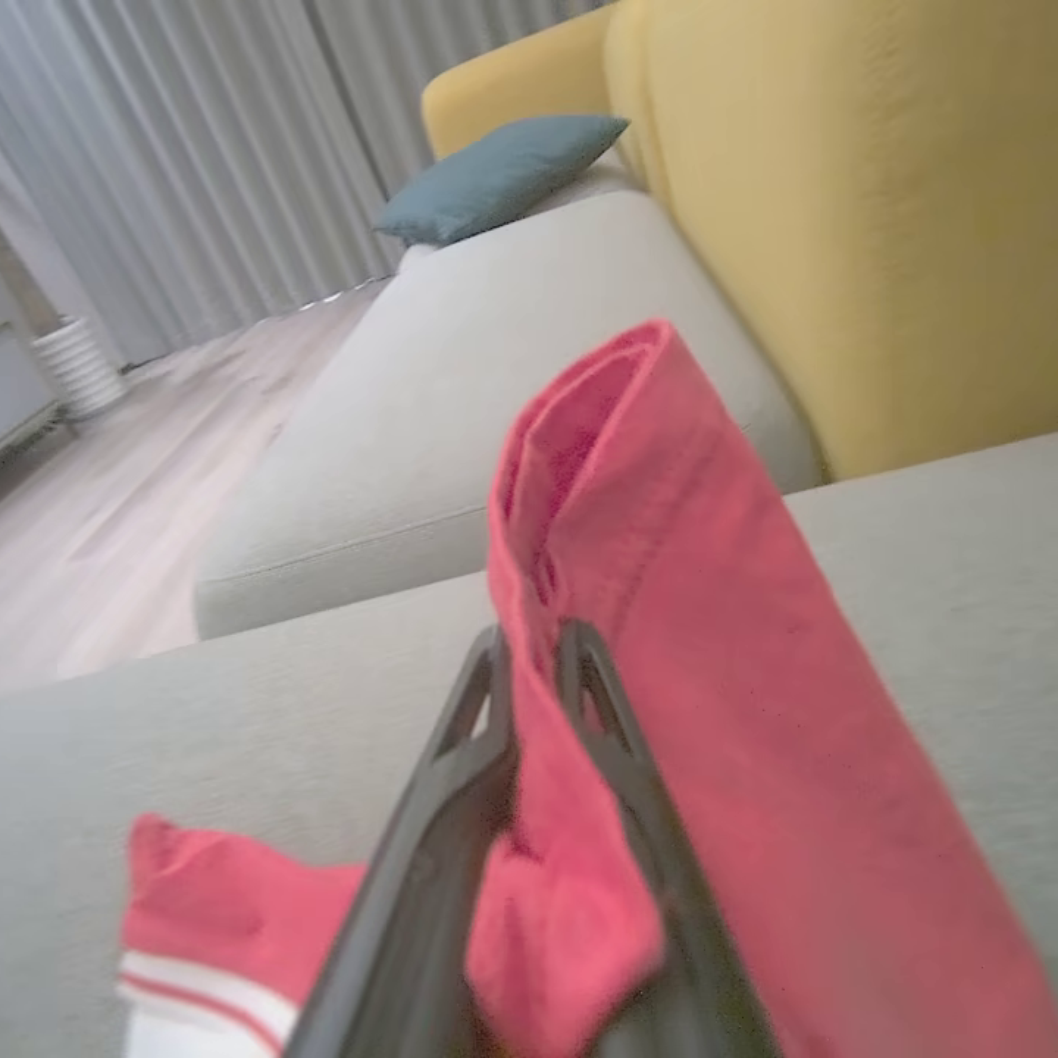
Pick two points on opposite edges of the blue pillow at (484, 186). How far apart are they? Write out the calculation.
Physical size ≈ 51.7 cm
Edges: (396, 236), (609, 116)
Size in pixels = √((609 - 396)² + (236 - 116)²) = 244 px
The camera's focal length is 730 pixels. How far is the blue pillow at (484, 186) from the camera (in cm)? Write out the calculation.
Distance = focal length × physical size / size in pixels = 730 × 51.7 / 244 = 154.7 cm
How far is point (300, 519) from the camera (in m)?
0.63
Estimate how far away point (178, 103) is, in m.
3.16
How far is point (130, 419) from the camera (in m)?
2.85
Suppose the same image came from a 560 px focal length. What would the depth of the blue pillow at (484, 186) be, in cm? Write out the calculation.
Distance = focal length × physical size / size in pixels = 560 × 51.7 / 244 = 118.7 cm
